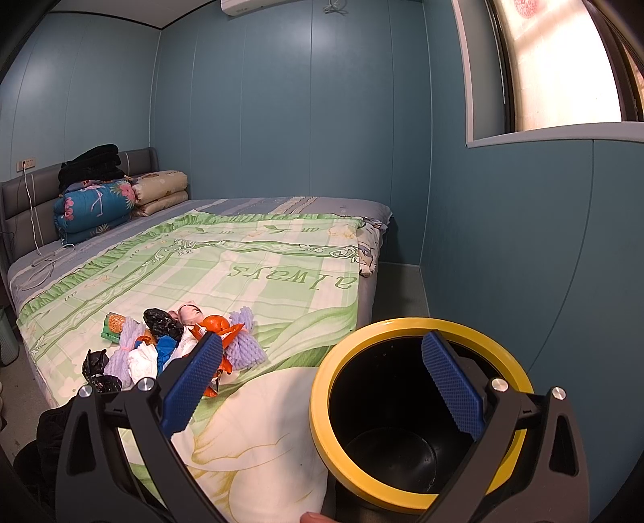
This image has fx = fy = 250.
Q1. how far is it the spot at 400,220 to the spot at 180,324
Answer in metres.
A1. Looks like 1.62 m.

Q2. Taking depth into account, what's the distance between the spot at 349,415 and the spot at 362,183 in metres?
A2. roughly 1.62 m

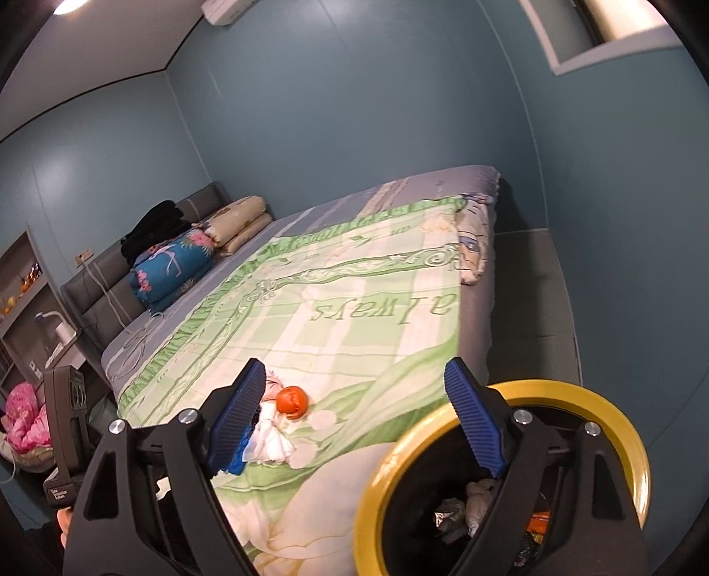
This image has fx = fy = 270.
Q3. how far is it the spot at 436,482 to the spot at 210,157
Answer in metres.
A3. Looks like 2.93 m.

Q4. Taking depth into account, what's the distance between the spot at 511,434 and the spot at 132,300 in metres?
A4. roughly 2.35 m

